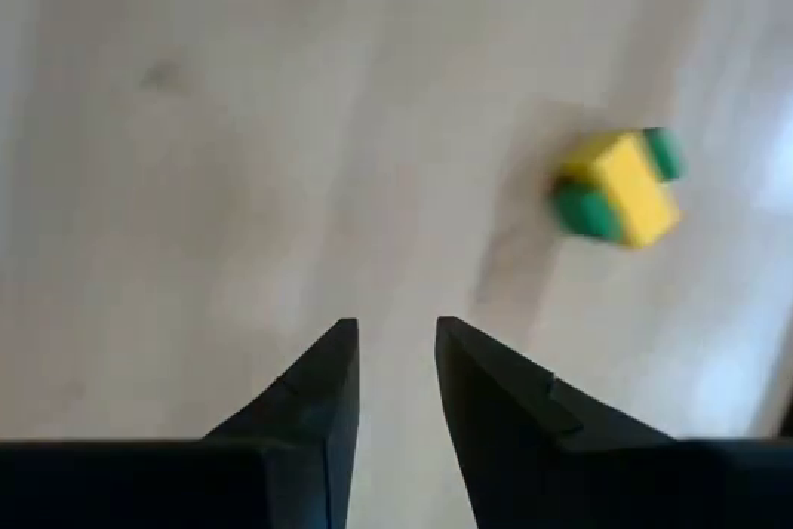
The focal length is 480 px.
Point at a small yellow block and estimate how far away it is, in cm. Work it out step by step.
Pixel: (608, 165)
Opposite edges: (588, 141), (669, 228)
Apparent size = sqrt((669 - 588)**2 + (228 - 141)**2) = 119 px
True size ~ 6.6 cm
Distance = focal length * true size / apparent size = 480 * 6.6 / 119 = 26.6 cm
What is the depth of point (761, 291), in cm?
33.5
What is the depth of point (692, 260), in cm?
31.3
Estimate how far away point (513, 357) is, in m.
0.08
